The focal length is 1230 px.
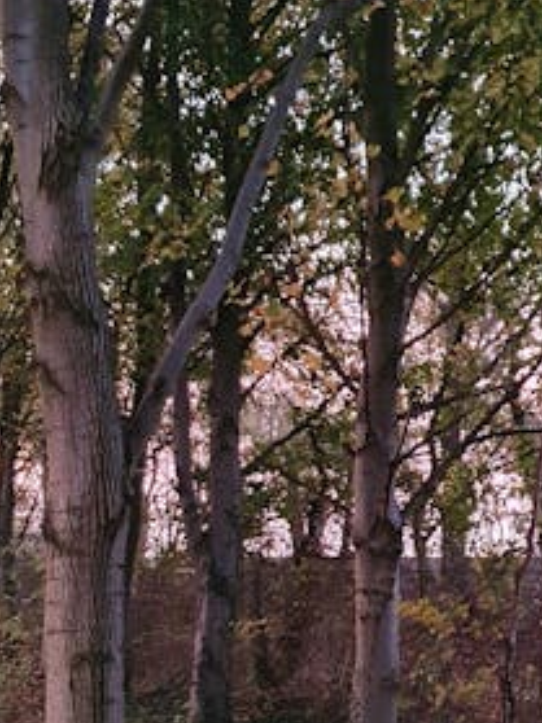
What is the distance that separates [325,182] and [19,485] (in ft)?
55.5

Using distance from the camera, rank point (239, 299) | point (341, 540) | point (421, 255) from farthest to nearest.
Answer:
point (341, 540), point (239, 299), point (421, 255)

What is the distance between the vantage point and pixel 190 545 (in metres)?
13.8

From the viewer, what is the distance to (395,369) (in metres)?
9.04

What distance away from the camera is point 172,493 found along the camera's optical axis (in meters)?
16.8

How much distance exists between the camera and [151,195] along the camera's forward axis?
11240 mm

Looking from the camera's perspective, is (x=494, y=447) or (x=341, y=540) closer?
(x=494, y=447)

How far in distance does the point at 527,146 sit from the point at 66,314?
4.32 metres

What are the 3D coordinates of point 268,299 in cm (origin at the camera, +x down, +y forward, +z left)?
(-47, 973, 1)

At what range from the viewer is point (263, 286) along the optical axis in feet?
37.6

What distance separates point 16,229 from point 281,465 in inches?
169

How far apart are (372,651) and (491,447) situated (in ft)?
8.03

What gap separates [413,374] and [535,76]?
12.5 feet

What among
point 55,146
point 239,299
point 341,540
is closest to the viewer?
point 55,146

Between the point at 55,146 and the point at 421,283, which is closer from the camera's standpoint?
the point at 55,146

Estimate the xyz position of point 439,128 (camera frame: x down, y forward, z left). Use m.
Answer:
(-1.84, 10.04, -1.35)

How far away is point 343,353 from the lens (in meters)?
10.2

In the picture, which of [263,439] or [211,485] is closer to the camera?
[211,485]

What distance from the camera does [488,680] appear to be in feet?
30.0

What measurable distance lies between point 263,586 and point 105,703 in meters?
9.79

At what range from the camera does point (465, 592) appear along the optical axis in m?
11.3

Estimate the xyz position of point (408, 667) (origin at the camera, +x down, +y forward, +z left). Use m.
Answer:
(3.41, 13.44, -1.53)

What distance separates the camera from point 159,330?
1354cm
